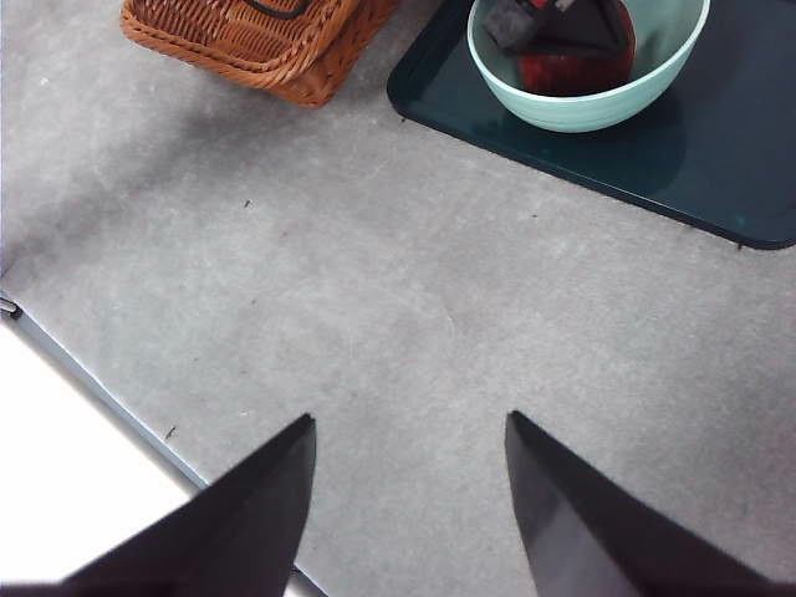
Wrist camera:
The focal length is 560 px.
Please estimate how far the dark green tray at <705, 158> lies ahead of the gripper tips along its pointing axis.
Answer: 20.1 cm.
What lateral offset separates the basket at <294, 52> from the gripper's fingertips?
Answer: Left: 6.8 cm.
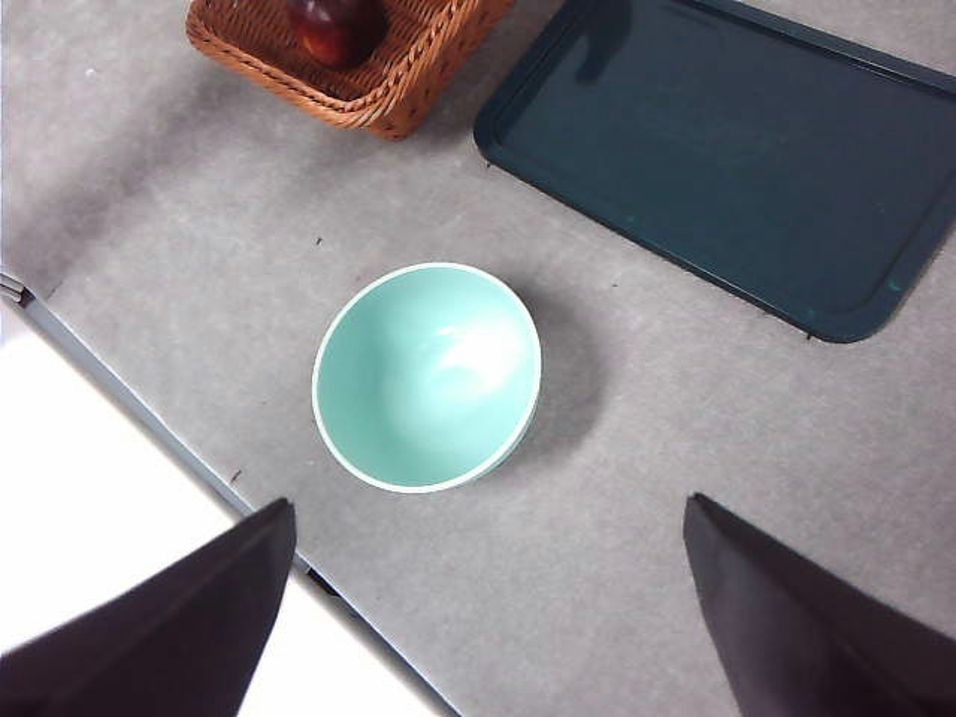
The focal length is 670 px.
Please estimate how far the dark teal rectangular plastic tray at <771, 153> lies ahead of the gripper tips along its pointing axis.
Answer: 29.0 cm.
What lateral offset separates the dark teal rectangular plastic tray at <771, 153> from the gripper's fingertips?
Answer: Right: 15.7 cm.
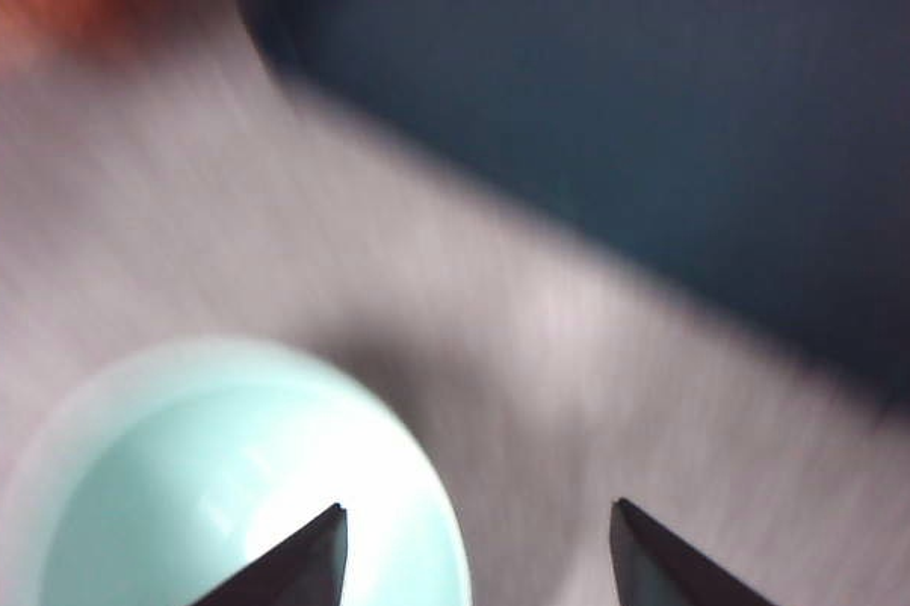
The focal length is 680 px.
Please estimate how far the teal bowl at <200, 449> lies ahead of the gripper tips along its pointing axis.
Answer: 7.7 cm.
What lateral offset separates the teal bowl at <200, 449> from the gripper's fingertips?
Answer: Left: 8.3 cm.
